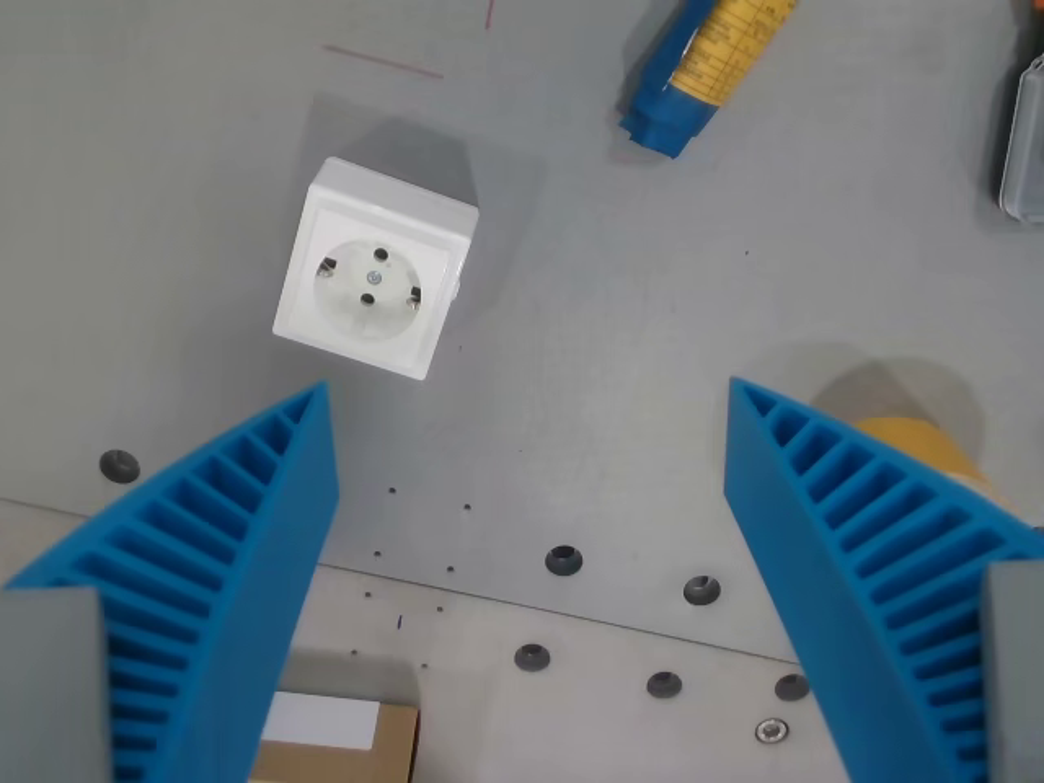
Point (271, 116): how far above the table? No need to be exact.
~0 inches

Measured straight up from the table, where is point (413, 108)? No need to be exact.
~0 inches

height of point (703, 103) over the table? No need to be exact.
~1 inch

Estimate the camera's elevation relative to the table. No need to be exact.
~16 inches

